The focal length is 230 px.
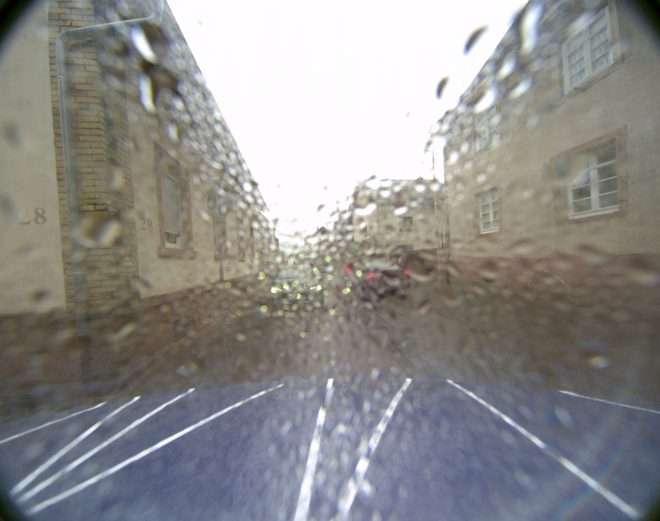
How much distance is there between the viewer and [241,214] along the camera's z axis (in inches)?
423

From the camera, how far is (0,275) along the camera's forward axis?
273cm

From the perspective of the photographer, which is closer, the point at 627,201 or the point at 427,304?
the point at 627,201

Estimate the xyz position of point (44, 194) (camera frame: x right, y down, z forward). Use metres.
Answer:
(-3.49, -0.83, 2.82)

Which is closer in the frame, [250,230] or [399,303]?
[399,303]

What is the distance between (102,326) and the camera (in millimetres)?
2792

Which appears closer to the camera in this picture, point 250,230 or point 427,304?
point 427,304

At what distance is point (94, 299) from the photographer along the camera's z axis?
285 cm

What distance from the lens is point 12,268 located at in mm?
2755

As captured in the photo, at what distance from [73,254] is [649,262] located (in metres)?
9.00

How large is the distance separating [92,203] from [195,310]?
313 centimetres

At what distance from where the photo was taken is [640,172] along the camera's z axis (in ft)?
14.1

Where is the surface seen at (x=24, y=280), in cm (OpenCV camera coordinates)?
(-371, 21, 280)

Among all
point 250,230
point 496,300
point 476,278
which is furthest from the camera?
point 250,230

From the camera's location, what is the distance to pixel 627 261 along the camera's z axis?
4496mm

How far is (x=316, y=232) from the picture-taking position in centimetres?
7566

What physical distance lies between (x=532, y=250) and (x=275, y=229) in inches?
1113

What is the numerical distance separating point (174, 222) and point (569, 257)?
9169mm

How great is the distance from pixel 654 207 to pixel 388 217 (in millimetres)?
16916

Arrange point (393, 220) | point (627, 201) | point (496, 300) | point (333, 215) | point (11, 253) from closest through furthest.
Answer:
1. point (11, 253)
2. point (627, 201)
3. point (496, 300)
4. point (393, 220)
5. point (333, 215)

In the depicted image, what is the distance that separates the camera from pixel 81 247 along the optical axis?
112 inches

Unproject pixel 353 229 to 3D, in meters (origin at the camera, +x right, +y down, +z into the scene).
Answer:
(2.91, -4.46, 30.67)

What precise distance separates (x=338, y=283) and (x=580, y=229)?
12.3 meters
